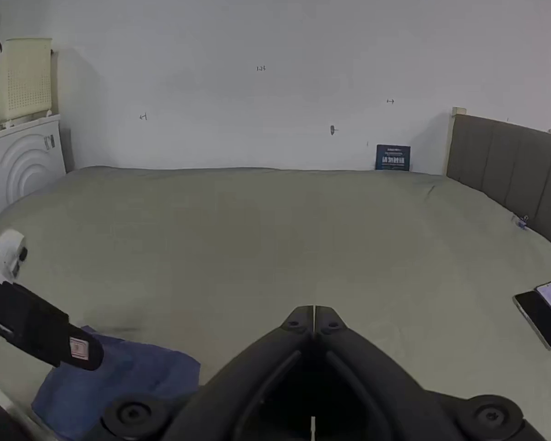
- the point at (404, 235) further than 30 centimeters from cam
= Yep.
- Is the point at (139, 265) farther from the camera than the point at (449, 366), or is it the other way around?
= point at (139, 265)
- is the point at (422, 218) closer than 90 centimeters to the camera
= Yep.
- What's the distance to the point at (426, 8) from the camera position? (in cm) Leave out the unit.
= 79.7
- Find the depth of the point at (428, 104). (in cm) Leave out the unit.
= 100.7
